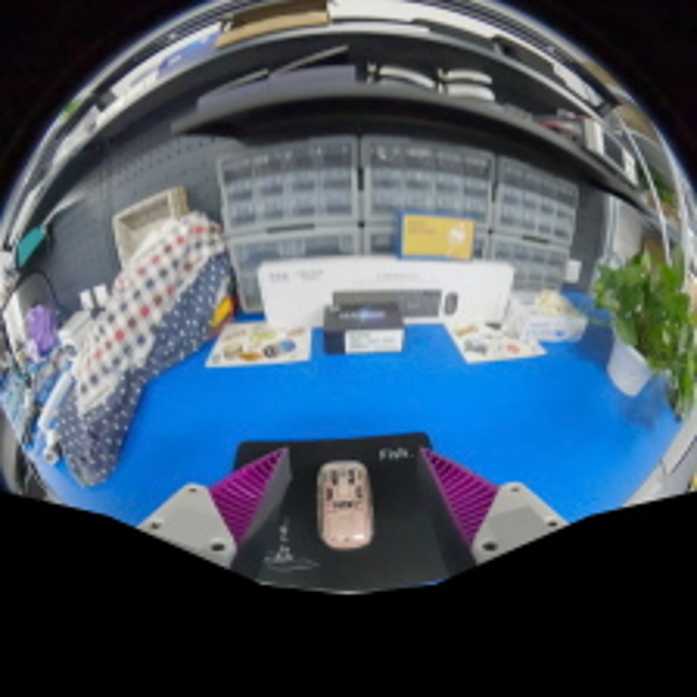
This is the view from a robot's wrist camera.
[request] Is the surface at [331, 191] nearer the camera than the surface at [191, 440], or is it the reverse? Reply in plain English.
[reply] In this photo, of the surface at [331, 191] and the surface at [191, 440], the one closer to the camera is the surface at [191, 440].
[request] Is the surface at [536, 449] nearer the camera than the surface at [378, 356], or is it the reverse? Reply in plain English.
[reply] In this photo, of the surface at [536, 449] and the surface at [378, 356], the one closer to the camera is the surface at [536, 449].
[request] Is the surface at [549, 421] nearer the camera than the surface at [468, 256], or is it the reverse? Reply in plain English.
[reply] In this photo, of the surface at [549, 421] and the surface at [468, 256], the one closer to the camera is the surface at [549, 421].
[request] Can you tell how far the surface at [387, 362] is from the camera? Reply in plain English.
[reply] From the viewpoint of this photo, the surface at [387, 362] is 48.2 cm away.
